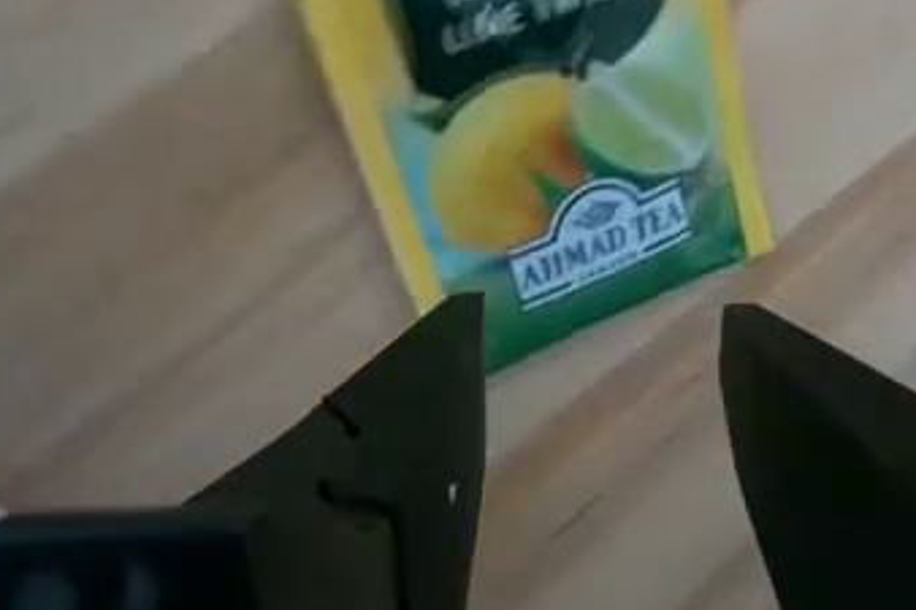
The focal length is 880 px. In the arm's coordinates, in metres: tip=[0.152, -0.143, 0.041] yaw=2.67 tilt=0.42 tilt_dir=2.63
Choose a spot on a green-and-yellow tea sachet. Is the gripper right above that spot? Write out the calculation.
Green-and-yellow tea sachet: at (518, 12)
Where the gripper would land: (496, 219)
Error right in the picture ≈ 0.004 m
Error up in the picture ≈ 0.034 m
Picture right, in the arm's axes = (cos(yaw), sin(yaw)) = (cos(2.67), sin(2.67)) = (-0.891, 0.454)
Picture up, in the arm's axes = (-sin(yaw), cos(yaw)) = (-0.454, -0.891)
Move = error right · picture right + error up · picture up = 0.004 · (-0.891, 0.454) + 0.034 · (-0.454, -0.891) = (-0.019, -0.028) m
Target = tip + move = (0.152, -0.143) + (-0.019, -0.028) = (0.133, -0.171) m
Distance to move = √((-0.019)² + (-0.028)²) = 0.034 m
Lined up (within 0.02 m)? 0.034 ≥ 0.02, so no
